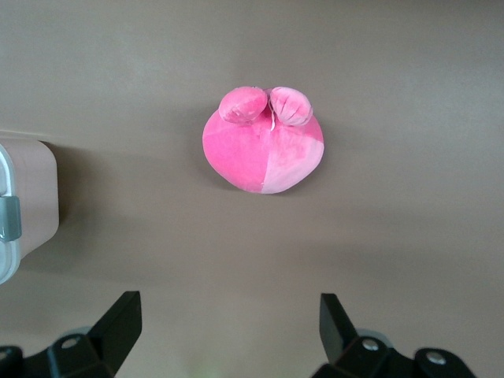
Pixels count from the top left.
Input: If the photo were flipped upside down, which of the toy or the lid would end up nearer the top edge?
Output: the lid
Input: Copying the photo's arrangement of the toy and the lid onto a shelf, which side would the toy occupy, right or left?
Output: right
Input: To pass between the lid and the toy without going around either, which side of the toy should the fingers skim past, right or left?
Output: left
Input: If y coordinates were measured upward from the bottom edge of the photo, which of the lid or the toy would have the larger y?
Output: the toy
